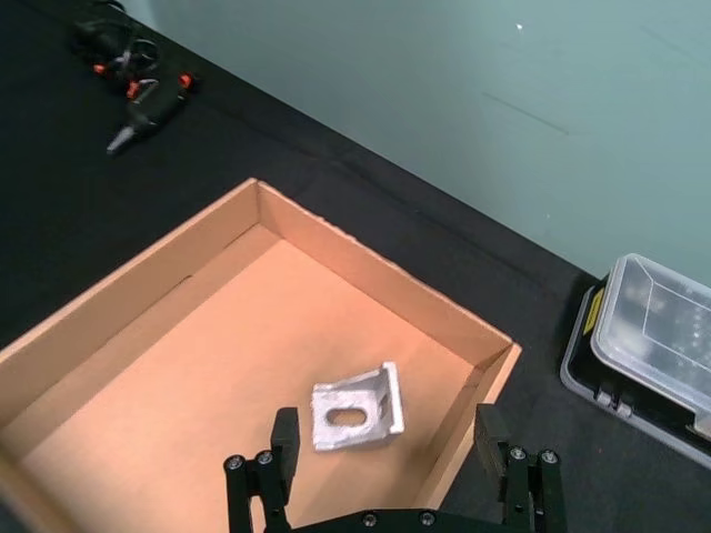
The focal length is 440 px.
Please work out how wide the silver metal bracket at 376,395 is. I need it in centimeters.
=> ~3 centimeters
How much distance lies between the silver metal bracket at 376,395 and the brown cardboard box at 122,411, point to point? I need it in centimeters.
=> ~14 centimeters
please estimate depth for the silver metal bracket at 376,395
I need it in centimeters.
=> ~24 centimeters
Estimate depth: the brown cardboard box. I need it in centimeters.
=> ~23 centimeters
